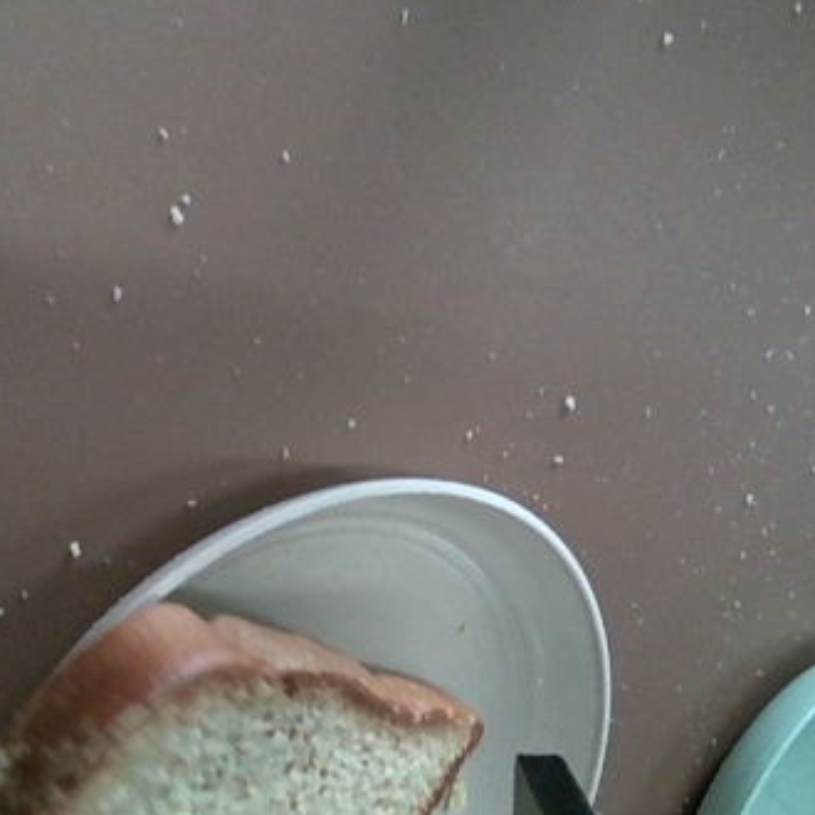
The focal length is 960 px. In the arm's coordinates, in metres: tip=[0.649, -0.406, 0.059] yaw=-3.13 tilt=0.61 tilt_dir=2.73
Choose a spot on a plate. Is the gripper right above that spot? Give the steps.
Plate: at (430, 581)
Spot straight below the gripper: (177, 708)
Offset right in the image ≈ 0.096 m
Offset up in the image ≈ -0.019 m (measured parallel to the ground, though from here the point appears above the landing spot)
Image right, in the arm's axes = (cos(yaw), sin(yaw)) = (cos(-3.13), sin(-3.13)) = (-1.000, -0.012)
Image up, in the arm's axes = (-sin(yaw), cos(yaw)) = (0.012, -1.000)
Move = offset right × image right + offset up × image up = 0.096 × (-1.000, -0.012) + (-0.019) × (0.012, -1.000) = (-0.096, 0.018) m
New position = tip + move = (0.649, -0.406) + (-0.096, 0.018) = (0.553, -0.388) m
Distance to move = √((-0.096)² + 0.018²) = 0.098 m
Lined up (within 0.02 m)? 0.098 ≥ 0.02, so no
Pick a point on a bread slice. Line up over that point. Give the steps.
Bread slice: at (201, 803)
Spot straight below the gripper: (177, 708)
Offset right in the image ≈ 0.004 m
Offset up in the image ≈ -0.024 m
Image right, in the arm's axes = (cos(yaw), sin(yaw)) = (cos(-3.13), sin(-3.13)) = (-1.000, -0.012)
Image up, in the arm's axes = (-sin(yaw), cos(yaw)) = (0.012, -1.000)
Move = offset right × image right + offset up × image up = 0.004 × (-1.000, -0.012) + (-0.024) × (0.012, -1.000) = (-0.004, 0.024) m
New position = tip + move = (0.649, -0.406) + (-0.004, 0.024) = (0.645, -0.382) m
Distance to move = √((-0.004)² + 0.024²) = 0.024 m
Already lined up (within 0.02 m)? 0.024 ≥ 0.02, so no
